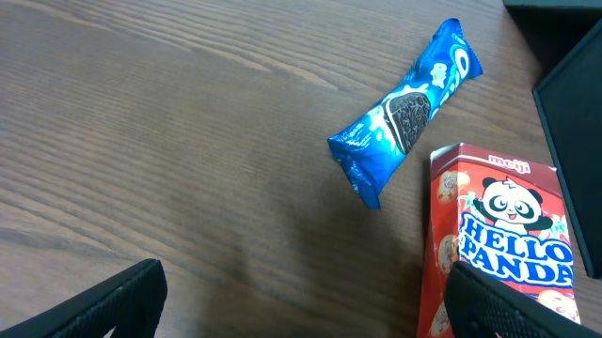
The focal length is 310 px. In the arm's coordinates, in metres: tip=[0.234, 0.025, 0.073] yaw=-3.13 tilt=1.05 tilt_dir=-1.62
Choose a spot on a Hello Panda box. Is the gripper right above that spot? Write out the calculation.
Hello Panda box: at (499, 229)
Spot straight below the gripper: (284, 317)
Error right in the image ≈ 0.106 m
Error up in the image ≈ 0.037 m
Image right, in the arm's axes = (cos(yaw), sin(yaw)) = (cos(-3.13), sin(-3.13)) = (-1.000, -0.012)
Image up, in the arm's axes = (-sin(yaw), cos(yaw)) = (0.012, -1.000)
Move = error right × image right + error up × image up = 0.106 × (-1.000, -0.012) + 0.037 × (0.012, -1.000) = (-0.106, -0.038) m
Target = tip + move = (0.234, 0.025) + (-0.106, -0.038) = (0.128, -0.013) m
Distance to move = √((-0.106)² + (-0.038)²) = 0.113 m
Lined up (within 0.02 m)? 0.113 ≥ 0.02, so no
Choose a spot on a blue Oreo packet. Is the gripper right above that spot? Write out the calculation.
Blue Oreo packet: at (371, 146)
Spot straight below the gripper: (284, 317)
Error right in the image ≈ 0.046 m
Error up in the image ≈ 0.089 m
Image right, in the arm's axes = (cos(yaw), sin(yaw)) = (cos(-3.13), sin(-3.13)) = (-1.000, -0.012)
Image up, in the arm's axes = (-sin(yaw), cos(yaw)) = (0.012, -1.000)
Move = error right × image right + error up × image up = 0.046 × (-1.000, -0.012) + 0.089 × (0.012, -1.000) = (-0.045, -0.090) m
Target = tip + move = (0.234, 0.025) + (-0.045, -0.090) = (0.189, -0.065) m
Distance to move = √((-0.045)² + (-0.090)²) = 0.101 m
Lined up (within 0.02 m)? 0.101 ≥ 0.02, so no
